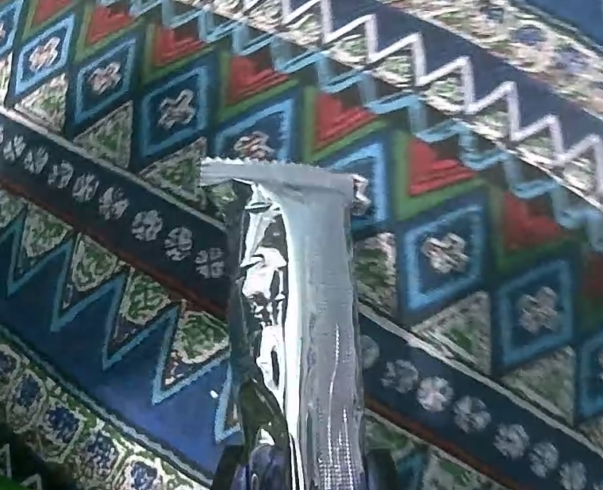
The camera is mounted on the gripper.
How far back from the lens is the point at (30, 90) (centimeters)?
16.7
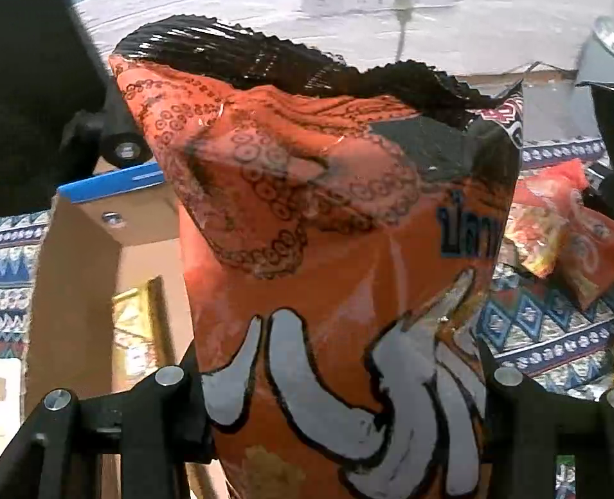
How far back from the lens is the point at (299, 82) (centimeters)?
7.7
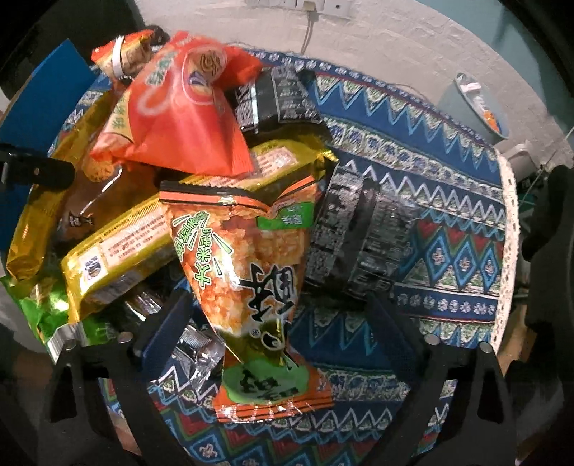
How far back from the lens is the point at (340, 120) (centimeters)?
17.6
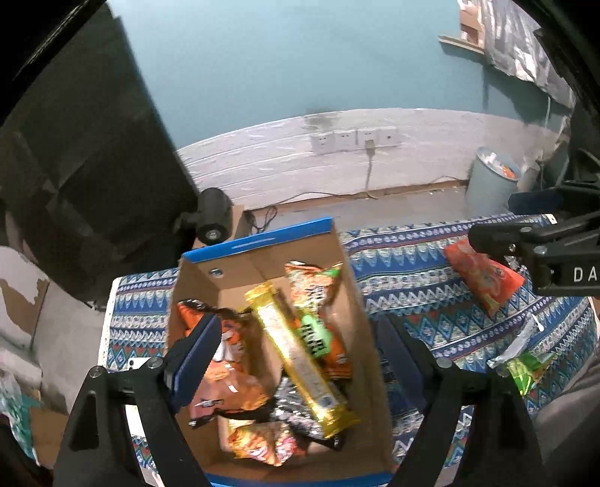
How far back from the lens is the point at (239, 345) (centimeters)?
25.4
